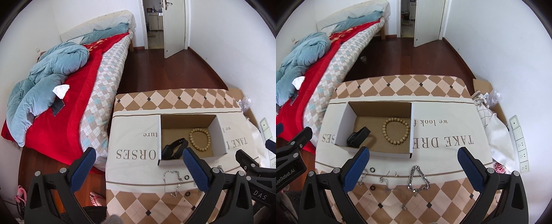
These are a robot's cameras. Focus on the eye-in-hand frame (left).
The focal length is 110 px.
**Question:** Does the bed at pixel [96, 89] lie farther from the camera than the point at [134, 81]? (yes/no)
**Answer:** no

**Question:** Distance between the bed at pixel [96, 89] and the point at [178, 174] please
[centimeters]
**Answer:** 46.6

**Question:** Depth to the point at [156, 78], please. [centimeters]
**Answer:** 122.8

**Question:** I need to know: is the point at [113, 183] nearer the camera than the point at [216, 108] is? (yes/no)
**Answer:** yes

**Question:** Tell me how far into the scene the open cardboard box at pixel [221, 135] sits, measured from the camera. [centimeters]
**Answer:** 21.8

